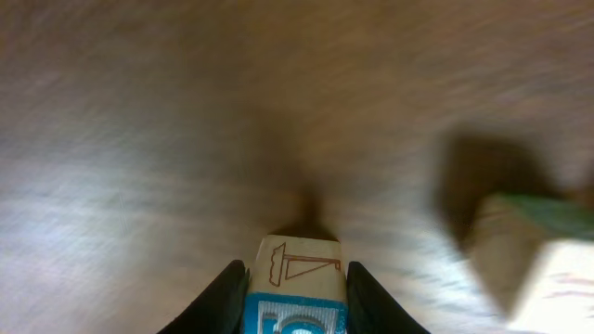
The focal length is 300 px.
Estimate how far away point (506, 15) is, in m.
0.087
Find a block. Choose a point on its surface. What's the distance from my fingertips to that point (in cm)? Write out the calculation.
Where the fingertips would meet: pixel (293, 276), depth ~ 9.5 cm
Block: pixel (295, 298), depth ~ 7.7 cm
Forward = object depth - fingertip depth = 7.7 - 9.5 = -1.8 cm
Right of the fingertips ~ 0.1 cm
Down from the fingertips ~ -0.1 cm
Total distance = sqrt(forward**2 + right**2 + down**2) = sqrt((-1.8)**2 + 0.1**2 + (-0.1)**2) = 1.8 cm
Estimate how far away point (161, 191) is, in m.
0.110
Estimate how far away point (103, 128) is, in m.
0.104
